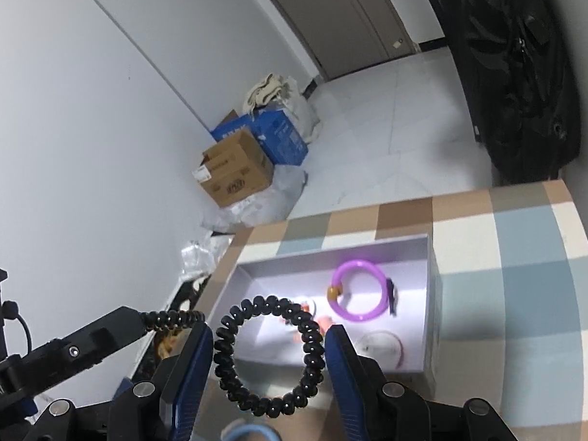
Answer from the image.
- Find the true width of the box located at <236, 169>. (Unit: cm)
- 28.7 cm
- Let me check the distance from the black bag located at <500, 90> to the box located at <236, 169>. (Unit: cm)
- 98.9 cm
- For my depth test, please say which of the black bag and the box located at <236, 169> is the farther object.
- the box
